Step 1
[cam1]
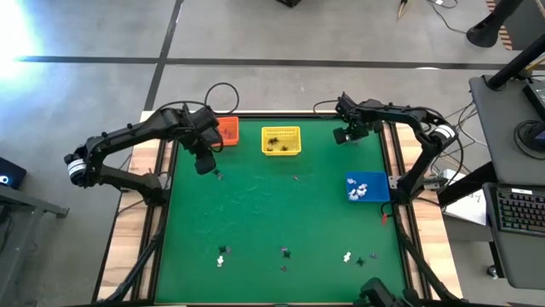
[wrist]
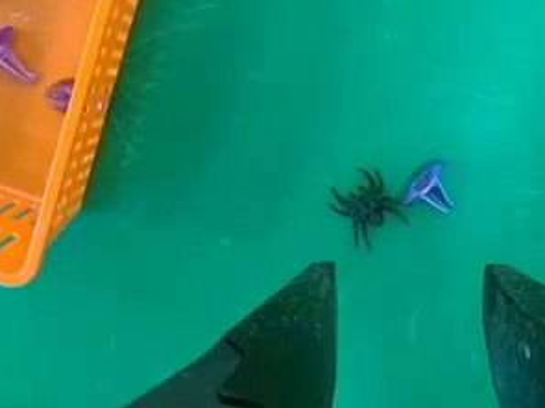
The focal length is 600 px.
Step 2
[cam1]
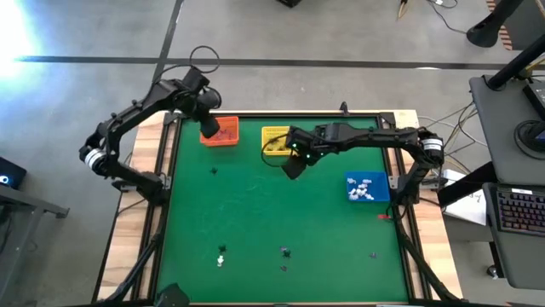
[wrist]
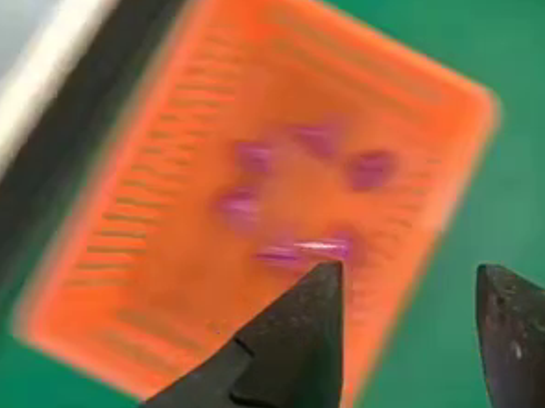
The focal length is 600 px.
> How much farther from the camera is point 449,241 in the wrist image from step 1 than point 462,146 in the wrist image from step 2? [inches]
1.4 inches
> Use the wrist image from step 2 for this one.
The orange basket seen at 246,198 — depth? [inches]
Around 10.5 inches
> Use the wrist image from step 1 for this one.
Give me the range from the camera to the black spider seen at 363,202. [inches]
Around 9.8 inches
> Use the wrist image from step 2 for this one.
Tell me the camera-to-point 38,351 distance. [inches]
Around 10.9 inches
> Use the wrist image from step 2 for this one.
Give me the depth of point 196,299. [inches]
Around 10.5 inches
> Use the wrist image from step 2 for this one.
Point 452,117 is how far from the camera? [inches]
Around 9.0 inches
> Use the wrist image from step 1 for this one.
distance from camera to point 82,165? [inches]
Around 9.3 inches
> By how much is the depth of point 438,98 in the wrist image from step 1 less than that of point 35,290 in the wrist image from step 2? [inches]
1.5 inches
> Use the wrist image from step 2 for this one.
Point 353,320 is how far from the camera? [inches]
Around 9.3 inches
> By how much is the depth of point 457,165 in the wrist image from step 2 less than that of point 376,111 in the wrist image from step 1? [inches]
1.4 inches
